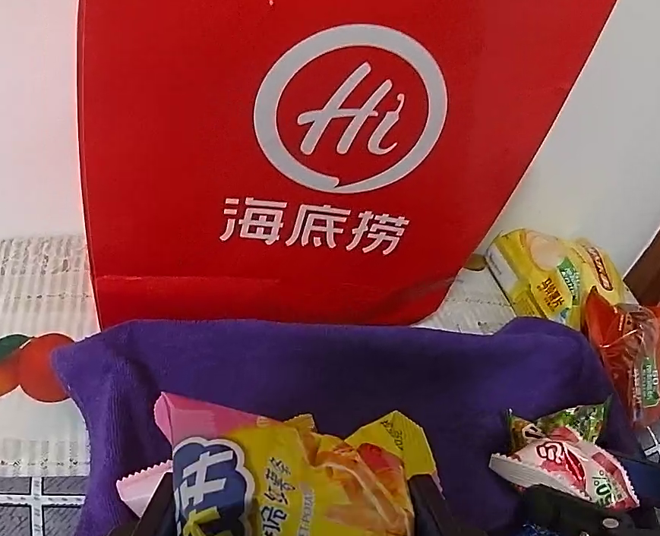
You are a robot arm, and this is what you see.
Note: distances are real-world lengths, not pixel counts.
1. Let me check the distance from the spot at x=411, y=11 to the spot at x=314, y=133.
68 millimeters
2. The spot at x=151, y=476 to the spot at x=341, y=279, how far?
149 millimeters
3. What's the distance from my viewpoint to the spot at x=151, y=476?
161 millimeters
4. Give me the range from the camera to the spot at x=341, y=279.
266 millimeters
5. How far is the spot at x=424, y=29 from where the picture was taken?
170 millimeters
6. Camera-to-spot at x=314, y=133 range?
196 millimeters
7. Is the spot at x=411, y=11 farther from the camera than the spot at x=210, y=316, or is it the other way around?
the spot at x=210, y=316
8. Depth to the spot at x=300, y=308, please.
272 millimeters
